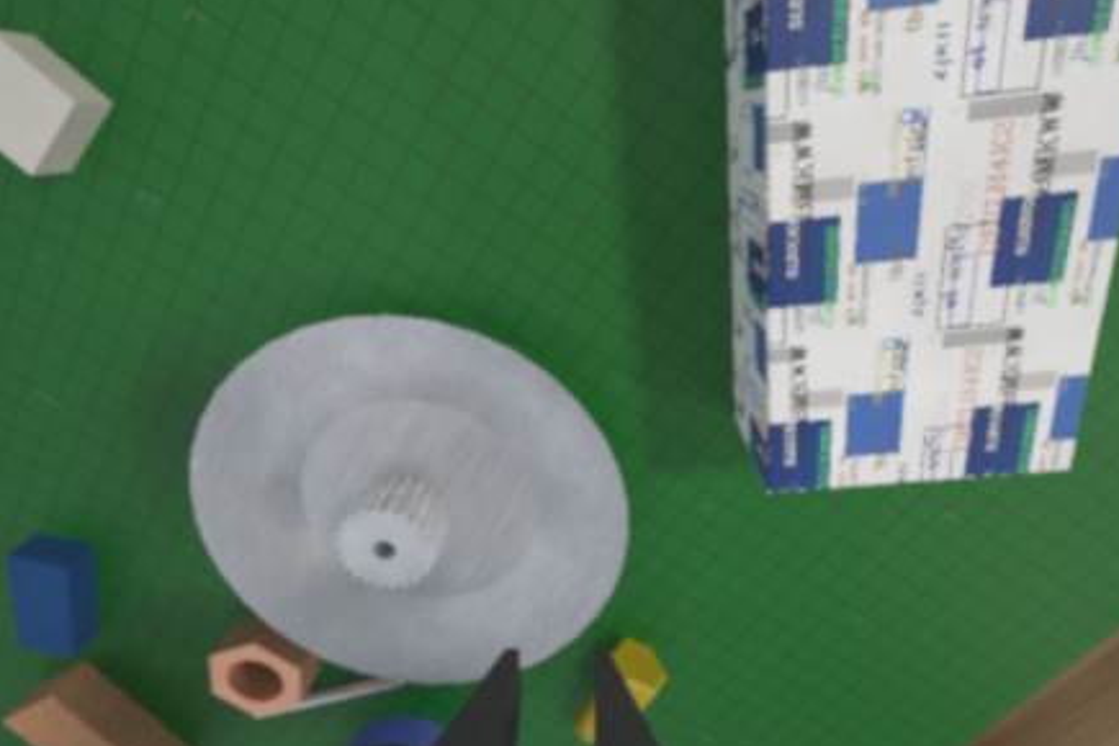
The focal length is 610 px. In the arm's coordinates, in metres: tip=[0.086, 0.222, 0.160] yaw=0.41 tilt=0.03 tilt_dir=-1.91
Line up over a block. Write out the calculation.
Block: at (29, 104)
Spot straight below the gripper: (577, 470)
Offset right in the picture ≈ -0.163 m
Offset up in the picture ≈ 0.129 m
Picture right, in the arm's axes = (cos(yaw), sin(yaw)) = (cos(0.41), sin(0.41)) = (0.917, 0.399)
Picture up, in the arm's axes = (-sin(yaw), cos(yaw)) = (-0.399, 0.917)
Move = offset right × picture right + offset up × picture up = -0.163 × (0.917, 0.399) + 0.129 × (-0.399, 0.917) = (-0.201, 0.053) m
Target = tip + move = (0.086, 0.222) + (-0.201, 0.053) = (-0.115, 0.275) m
Length of the move = √((-0.201)² + 0.053²) = 0.208 m
Lined up to begin with (within 0.02 m)? 0.208 ≥ 0.02, so no
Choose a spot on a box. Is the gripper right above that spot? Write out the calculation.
Box: at (947, 70)
Spot straight below the gripper: (577, 470)
Offset right in the picture ≈ 0.091 m
Offset up in the picture ≈ 0.133 m
Picture right, in the arm's axes = (cos(yaw), sin(yaw)) = (cos(0.41), sin(0.41)) = (0.917, 0.399)
Picture up, in the arm's axes = (-sin(yaw), cos(yaw)) = (-0.399, 0.917)
Move = offset right × picture right + offset up × picture up = 0.091 × (0.917, 0.399) + 0.133 × (-0.399, 0.917) = (0.030, 0.158) m
Target = tip + move = (0.086, 0.222) + (0.030, 0.158) = (0.116, 0.380) m
Length of the move = √(0.030² + 0.158²) = 0.161 m
Lined up (within 0.02 m)? 0.161 ≥ 0.02, so no
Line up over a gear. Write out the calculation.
Gear: at (400, 523)
Spot straight below the gripper: (577, 470)
Offset right in the picture ≈ -0.065 m
Offset up in the picture ≈ -0.014 m
Picture right, in the arm's axes = (cos(yaw), sin(yaw)) = (cos(0.41), sin(0.41)) = (0.917, 0.399)
Picture up, in the arm's axes = (-sin(yaw), cos(yaw)) = (-0.399, 0.917)
Move = offset right × picture right + offset up × picture up = -0.065 × (0.917, 0.399) + (-0.014) × (-0.399, 0.917) = (-0.054, -0.039) m
Target = tip + move = (0.086, 0.222) + (-0.054, -0.039) = (0.032, 0.183) m
Length of the move = √((-0.054)² + (-0.039)²) = 0.067 m
Lined up to begin with (within 0.02 m)? 0.067 ≥ 0.02, so no
